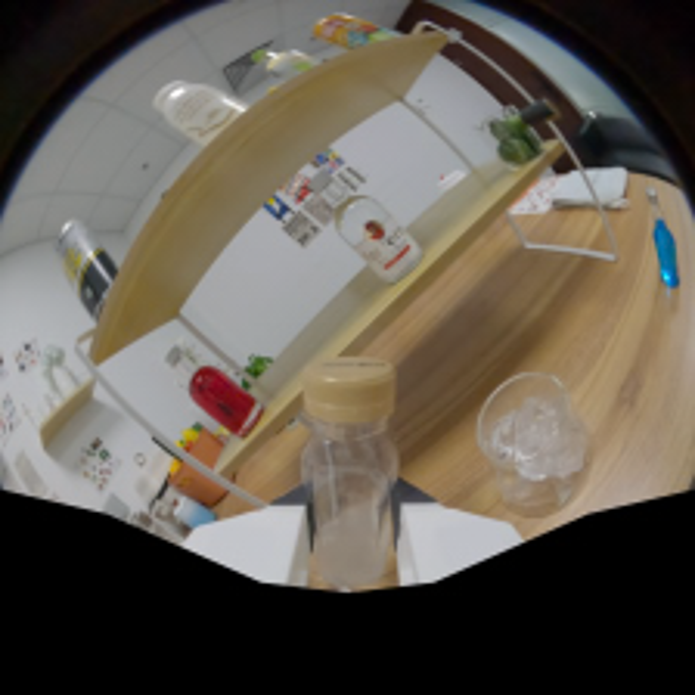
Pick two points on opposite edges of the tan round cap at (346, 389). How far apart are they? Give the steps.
Real size ≈ 3.0 cm
Edges: (305, 389), (395, 389)
Size in pixels = 395 - 305 = 90 px
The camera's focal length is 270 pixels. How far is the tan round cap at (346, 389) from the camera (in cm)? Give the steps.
Distance = focal length * real size / size in pixels = 270 * 3.0 / 90 = 9.0 cm
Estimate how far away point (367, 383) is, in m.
0.085
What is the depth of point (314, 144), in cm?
25.0
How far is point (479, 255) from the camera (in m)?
0.482
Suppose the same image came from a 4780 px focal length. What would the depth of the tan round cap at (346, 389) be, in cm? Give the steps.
Distance = focal length * real size / size in pixels = 4780 * 3.0 / 90 = 159.3 cm
